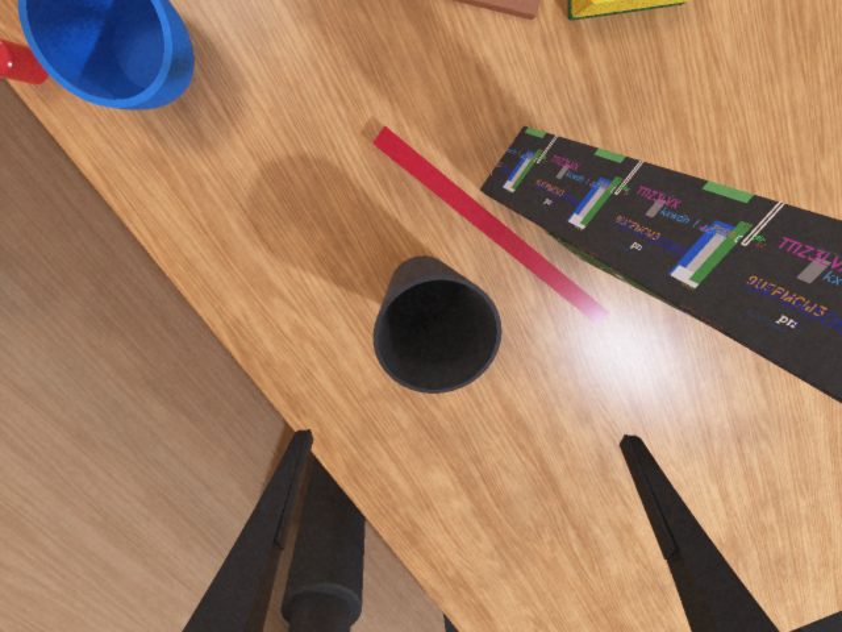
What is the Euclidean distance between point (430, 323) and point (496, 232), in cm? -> 9.1
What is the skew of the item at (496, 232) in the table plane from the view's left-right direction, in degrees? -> 38
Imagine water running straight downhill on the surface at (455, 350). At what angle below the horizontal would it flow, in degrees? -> 83
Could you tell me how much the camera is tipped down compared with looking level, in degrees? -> 68
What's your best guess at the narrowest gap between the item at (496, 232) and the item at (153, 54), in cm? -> 11.8
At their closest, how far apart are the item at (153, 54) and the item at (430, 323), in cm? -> 17.2
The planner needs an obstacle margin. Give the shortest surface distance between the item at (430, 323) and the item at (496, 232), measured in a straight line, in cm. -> 3.7
